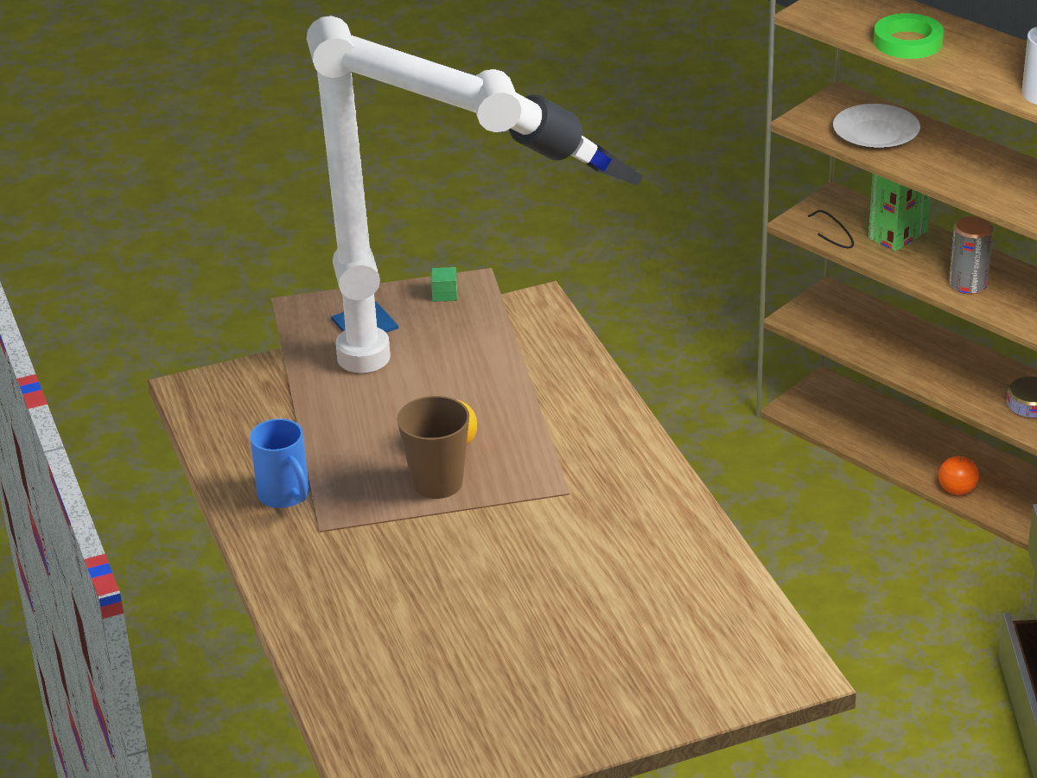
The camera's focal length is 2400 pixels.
In camera coordinates, the block at (444, 283) has a depth of 10.9 ft.
As far as I can tell, the mug at (279, 462) is 9.7 ft from the camera.
From where the picture was taken, the surface at (384, 273) is about 16.5 ft away.
The surface at (874, 295) sits deeper in the scene than the surface at (340, 187), by 6.1 ft.
Measured point to point, the surface at (441, 479) and the mug at (279, 462) are 0.7 ft apart.
